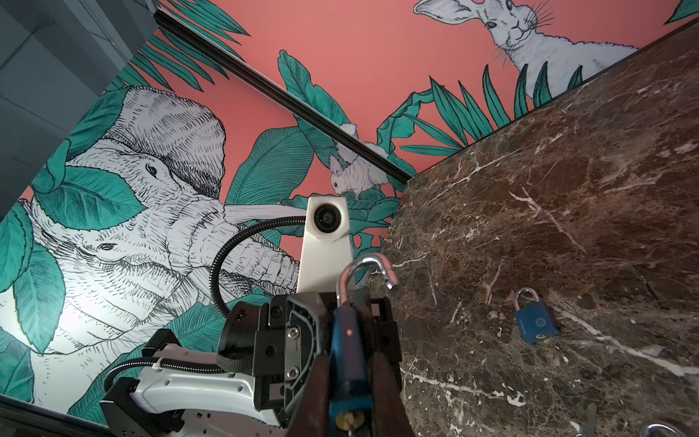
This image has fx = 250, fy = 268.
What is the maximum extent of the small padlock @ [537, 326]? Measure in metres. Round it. 0.07 metres
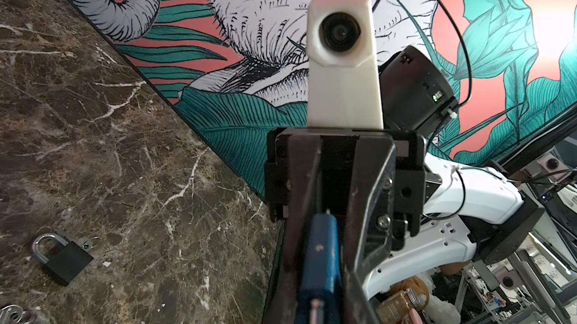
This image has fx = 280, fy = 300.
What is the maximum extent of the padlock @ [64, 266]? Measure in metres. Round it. 0.05 metres
